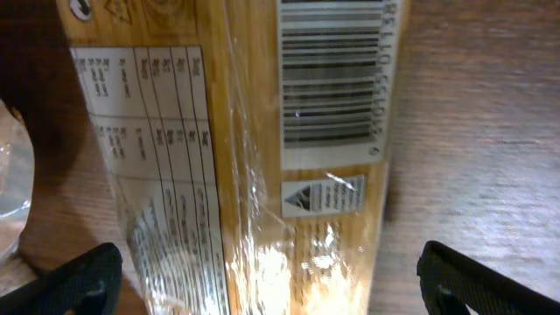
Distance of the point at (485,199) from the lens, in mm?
98 millimeters
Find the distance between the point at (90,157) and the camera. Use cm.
10.8 centimeters
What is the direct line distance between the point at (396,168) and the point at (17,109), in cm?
13.7 centimeters
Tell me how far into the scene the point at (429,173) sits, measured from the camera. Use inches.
3.8 inches
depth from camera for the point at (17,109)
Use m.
0.102 meters
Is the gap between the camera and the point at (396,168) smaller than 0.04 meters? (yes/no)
No
